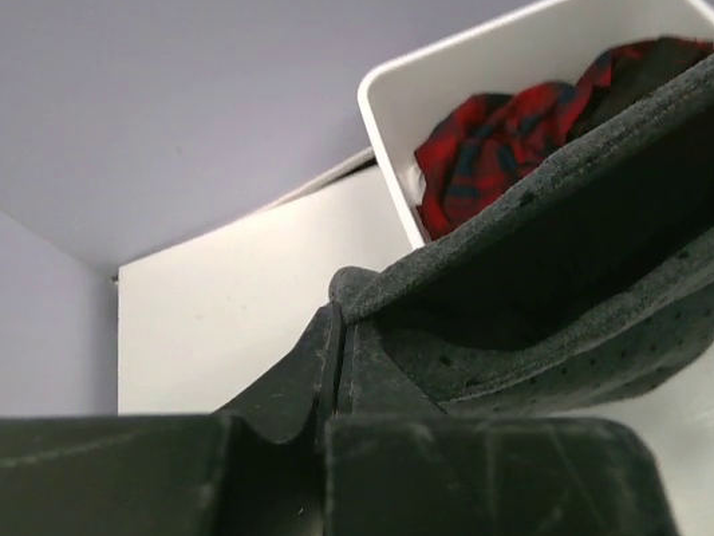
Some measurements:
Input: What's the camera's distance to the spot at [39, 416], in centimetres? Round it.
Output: 57 cm
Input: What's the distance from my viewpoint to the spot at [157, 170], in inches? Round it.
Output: 26 in
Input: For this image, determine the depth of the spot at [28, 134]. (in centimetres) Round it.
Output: 57 cm
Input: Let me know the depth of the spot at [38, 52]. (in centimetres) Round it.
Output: 50 cm
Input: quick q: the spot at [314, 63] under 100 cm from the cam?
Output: yep
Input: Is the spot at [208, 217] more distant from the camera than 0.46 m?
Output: yep
